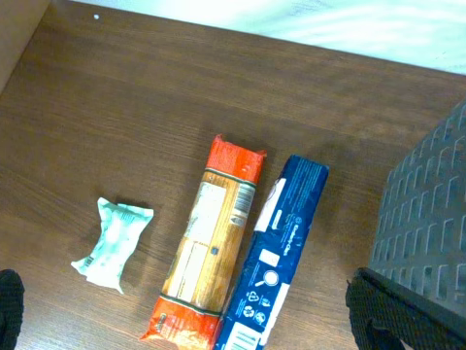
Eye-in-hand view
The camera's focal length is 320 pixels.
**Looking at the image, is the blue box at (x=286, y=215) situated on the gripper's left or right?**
right

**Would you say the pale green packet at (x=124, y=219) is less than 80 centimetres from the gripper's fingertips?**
yes

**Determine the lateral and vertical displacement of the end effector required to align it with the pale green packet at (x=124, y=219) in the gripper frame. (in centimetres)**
10.4 centimetres to the left and 18.2 centimetres down

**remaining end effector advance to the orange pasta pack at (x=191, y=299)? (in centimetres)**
approximately 22.4 centimetres

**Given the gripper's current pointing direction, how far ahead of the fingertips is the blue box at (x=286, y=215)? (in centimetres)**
approximately 25.8 centimetres

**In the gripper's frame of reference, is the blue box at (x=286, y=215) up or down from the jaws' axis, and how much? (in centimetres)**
14.4 centimetres down

